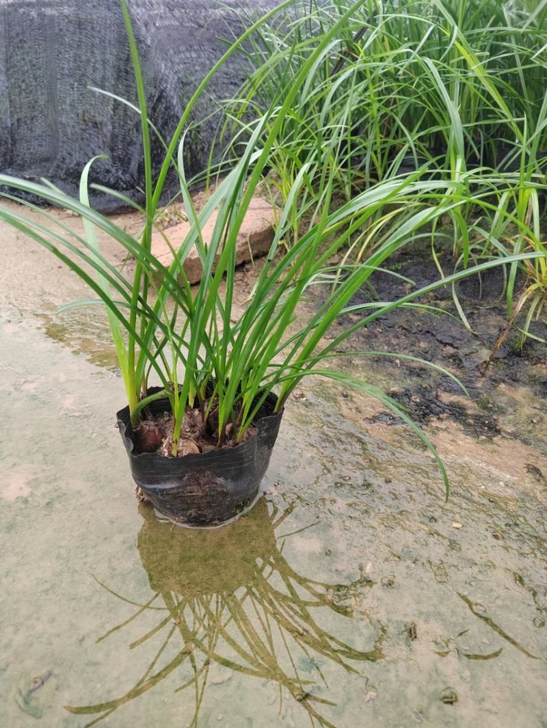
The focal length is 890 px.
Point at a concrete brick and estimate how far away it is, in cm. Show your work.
Location: (246, 238)
Edges: (154, 255), (274, 224)
Size in pixels = √((274 − 154)² + (255 − 224)²) = 124 px
Real size ≈ 18.3 cm
Distance from the camera = focal length × real size / size in pixels = 890 × 18.3 / 124 = 131.3 cm
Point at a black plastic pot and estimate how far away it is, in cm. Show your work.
Location: (203, 472)
Edges: (135, 481), (269, 463)
Size in pixels = √((269 − 135)² + (481 − 463)²) = 135 px
Real size ≈ 12.4 cm
Distance from the camera = focal length × real size / size in pixels = 890 × 12.4 / 135 = 81.7 cm
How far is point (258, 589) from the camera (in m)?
0.786
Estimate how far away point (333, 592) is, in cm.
78.1
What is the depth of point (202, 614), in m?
0.766
